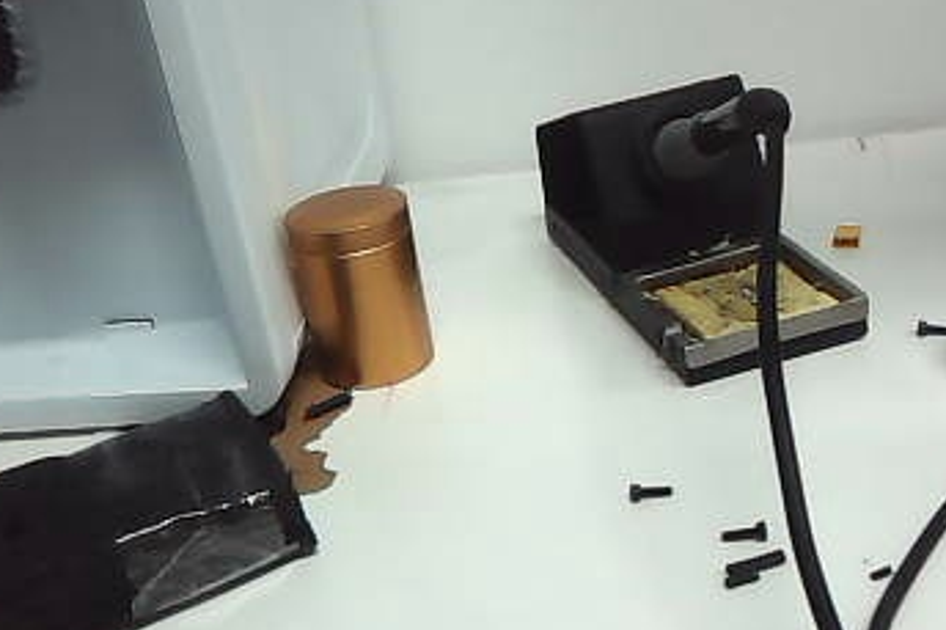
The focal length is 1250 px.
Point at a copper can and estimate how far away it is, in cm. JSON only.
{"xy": [356, 265], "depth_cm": 44.6}
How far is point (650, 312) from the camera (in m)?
0.468
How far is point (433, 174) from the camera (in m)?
0.667
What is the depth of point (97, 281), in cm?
47.8
